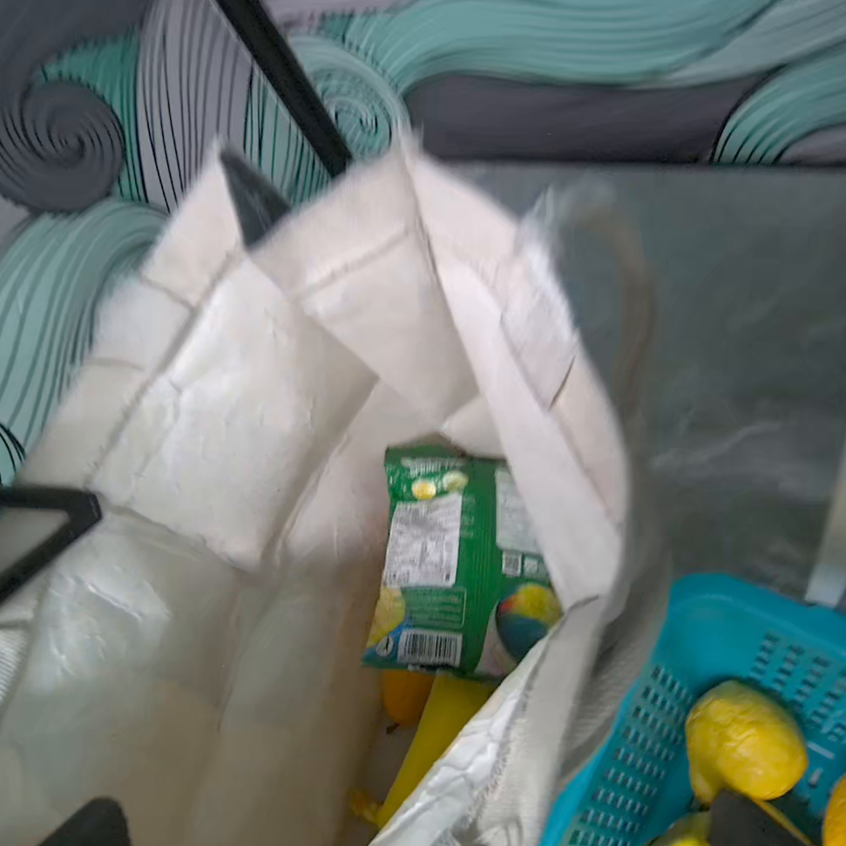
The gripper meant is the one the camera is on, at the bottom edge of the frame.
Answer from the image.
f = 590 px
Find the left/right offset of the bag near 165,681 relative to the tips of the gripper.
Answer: Left: 5.2 inches.
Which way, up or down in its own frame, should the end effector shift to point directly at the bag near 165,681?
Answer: Down.
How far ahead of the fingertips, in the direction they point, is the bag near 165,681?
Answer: 7.2 inches.
